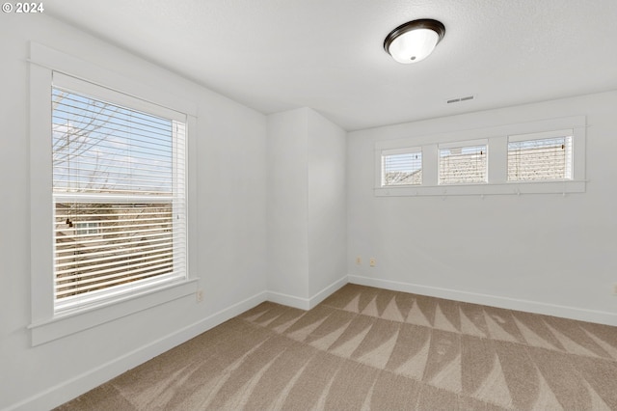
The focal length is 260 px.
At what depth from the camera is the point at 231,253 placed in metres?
2.88

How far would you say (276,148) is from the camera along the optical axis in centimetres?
331

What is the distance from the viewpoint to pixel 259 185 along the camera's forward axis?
3.27 meters

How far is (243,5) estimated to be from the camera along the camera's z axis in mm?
1516

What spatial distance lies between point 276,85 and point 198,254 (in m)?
1.82

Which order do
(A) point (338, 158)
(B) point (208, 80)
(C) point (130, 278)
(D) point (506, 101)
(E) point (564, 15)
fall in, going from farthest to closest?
(A) point (338, 158) → (D) point (506, 101) → (B) point (208, 80) → (C) point (130, 278) → (E) point (564, 15)

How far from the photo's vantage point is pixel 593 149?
275cm

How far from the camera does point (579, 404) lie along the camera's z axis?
164 centimetres

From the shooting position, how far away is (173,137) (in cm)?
235

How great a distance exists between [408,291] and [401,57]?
3.01m

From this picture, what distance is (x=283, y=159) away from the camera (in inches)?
128

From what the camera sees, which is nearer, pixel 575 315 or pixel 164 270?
pixel 164 270

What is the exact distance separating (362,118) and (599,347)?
328 centimetres

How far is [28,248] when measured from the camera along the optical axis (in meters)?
1.53

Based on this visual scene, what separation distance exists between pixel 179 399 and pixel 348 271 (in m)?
2.87

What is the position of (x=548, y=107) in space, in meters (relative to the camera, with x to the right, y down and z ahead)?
(2.71, -1.11, 2.92)

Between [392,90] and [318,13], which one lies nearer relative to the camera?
[318,13]

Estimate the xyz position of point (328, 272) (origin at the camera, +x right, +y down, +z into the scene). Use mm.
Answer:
(274, 930, 3580)

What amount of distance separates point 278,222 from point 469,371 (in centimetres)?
236

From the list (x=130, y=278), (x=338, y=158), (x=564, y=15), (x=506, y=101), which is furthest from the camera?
(x=338, y=158)

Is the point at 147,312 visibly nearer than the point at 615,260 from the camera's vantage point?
Yes

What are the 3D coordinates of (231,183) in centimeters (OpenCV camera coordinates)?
(-86, -24, 288)

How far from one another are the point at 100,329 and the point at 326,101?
288cm
